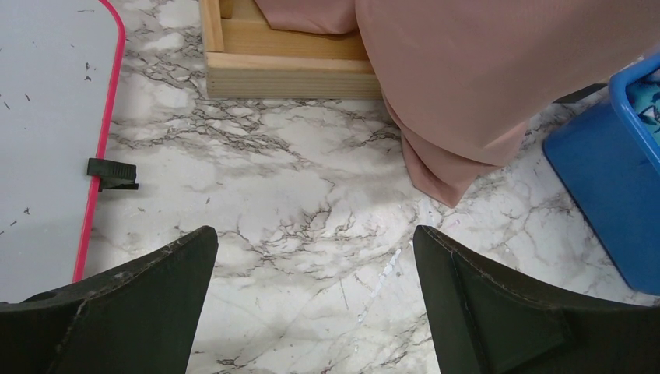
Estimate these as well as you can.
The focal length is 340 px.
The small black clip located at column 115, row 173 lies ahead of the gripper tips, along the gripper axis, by 9.1 centimetres.
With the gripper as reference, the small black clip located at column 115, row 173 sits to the left.
